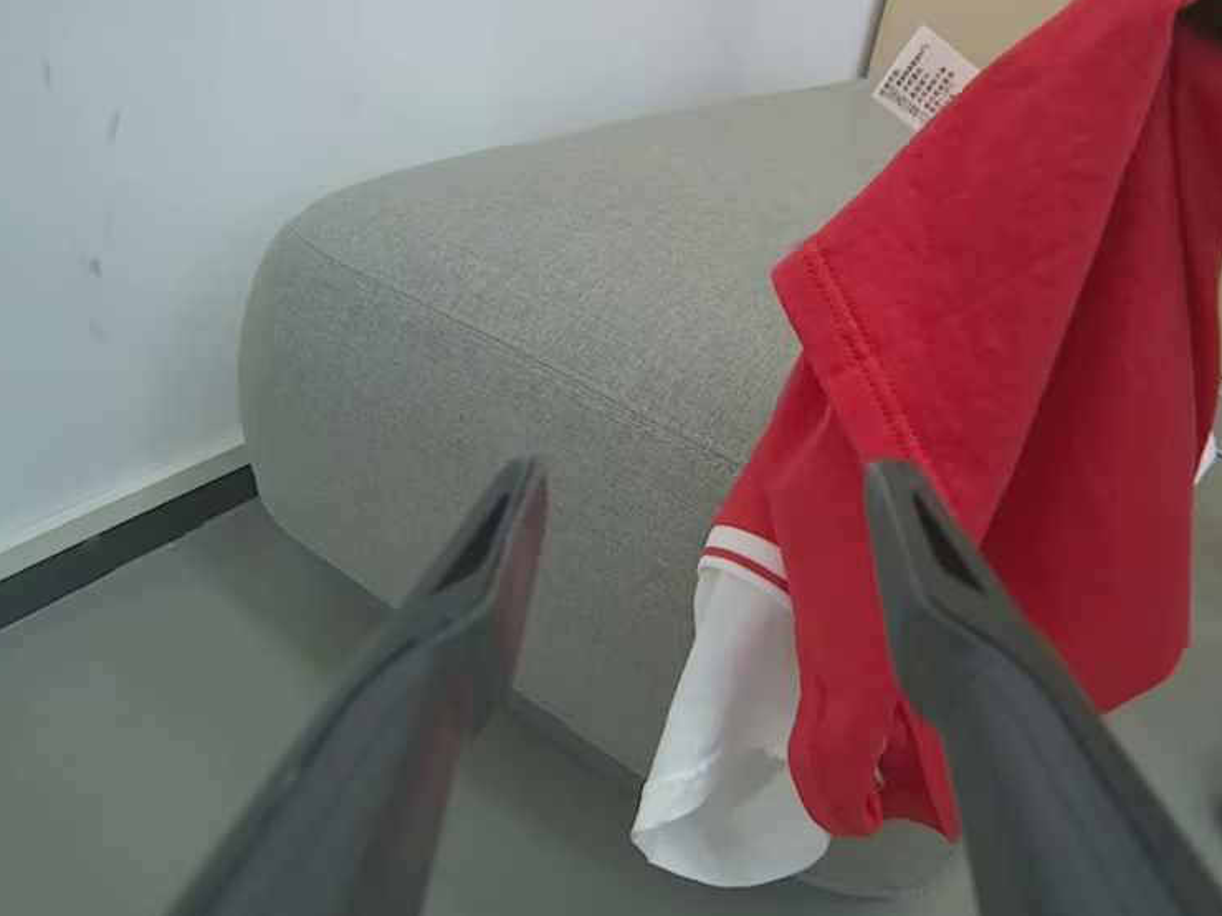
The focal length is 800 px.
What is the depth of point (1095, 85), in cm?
21.1
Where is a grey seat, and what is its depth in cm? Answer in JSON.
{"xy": [510, 301], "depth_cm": 45.1}
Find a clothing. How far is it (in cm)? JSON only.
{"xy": [1002, 288], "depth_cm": 22.4}
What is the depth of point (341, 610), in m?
0.655
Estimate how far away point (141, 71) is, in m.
0.507
